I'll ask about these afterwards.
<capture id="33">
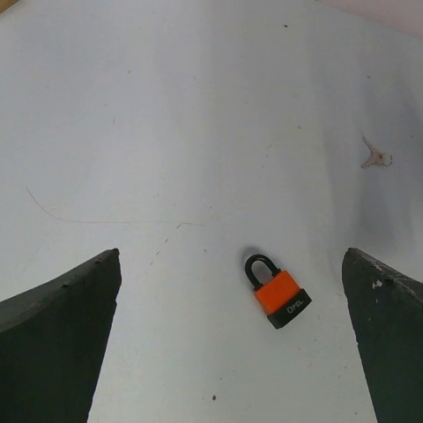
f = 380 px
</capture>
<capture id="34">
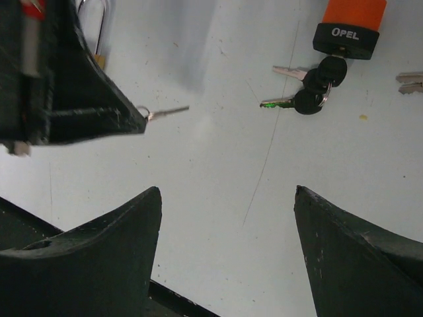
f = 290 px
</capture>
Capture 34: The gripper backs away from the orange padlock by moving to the left.
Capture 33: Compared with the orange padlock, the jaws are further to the left in the image.
